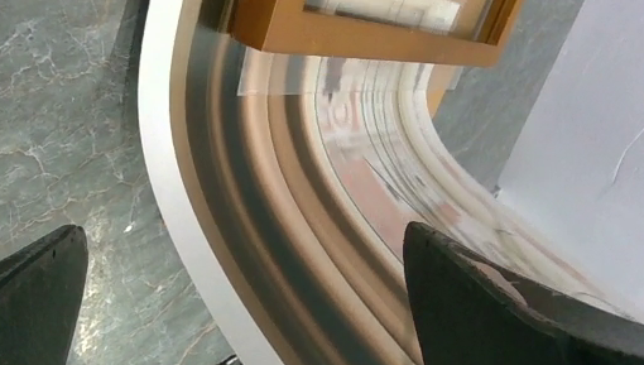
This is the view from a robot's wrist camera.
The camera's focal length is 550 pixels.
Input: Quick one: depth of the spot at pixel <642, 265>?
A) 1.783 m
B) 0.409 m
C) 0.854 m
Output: C) 0.854 m
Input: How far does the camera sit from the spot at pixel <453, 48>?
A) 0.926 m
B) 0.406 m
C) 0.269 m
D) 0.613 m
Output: B) 0.406 m
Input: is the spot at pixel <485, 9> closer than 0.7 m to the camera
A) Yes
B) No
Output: A) Yes
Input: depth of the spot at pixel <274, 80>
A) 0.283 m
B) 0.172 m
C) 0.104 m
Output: A) 0.283 m
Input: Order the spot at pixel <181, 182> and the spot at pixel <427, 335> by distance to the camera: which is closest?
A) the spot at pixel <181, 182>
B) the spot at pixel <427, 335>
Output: B) the spot at pixel <427, 335>
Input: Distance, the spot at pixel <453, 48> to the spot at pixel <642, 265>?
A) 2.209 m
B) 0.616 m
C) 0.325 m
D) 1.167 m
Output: B) 0.616 m
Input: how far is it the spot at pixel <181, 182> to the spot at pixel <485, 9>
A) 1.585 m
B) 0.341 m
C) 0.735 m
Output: B) 0.341 m
